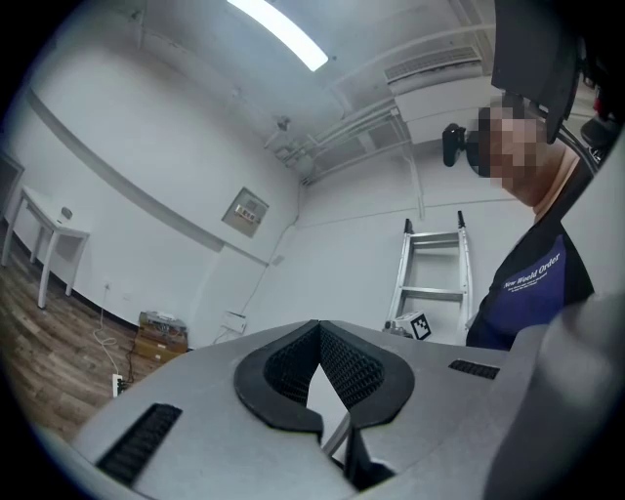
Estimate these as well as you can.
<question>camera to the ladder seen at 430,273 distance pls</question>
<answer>roughly 85.3 cm</answer>
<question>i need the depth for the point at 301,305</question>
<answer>roughly 145.8 cm</answer>
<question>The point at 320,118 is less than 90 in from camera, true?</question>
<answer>yes</answer>
